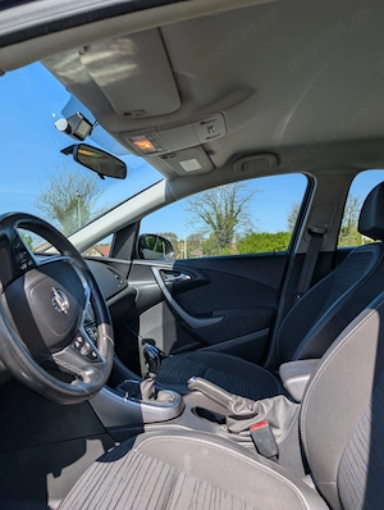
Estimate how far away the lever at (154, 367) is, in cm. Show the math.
Edge pixels: (153, 344), (153, 400)
Actual size ~ 15.9 cm
Size in pixels = 400 - 344 = 56 px
Focal length ~ 350 px
Depth = focal length * actual size / size in pixels = 350 * 15.9 / 56 = 99.4 cm
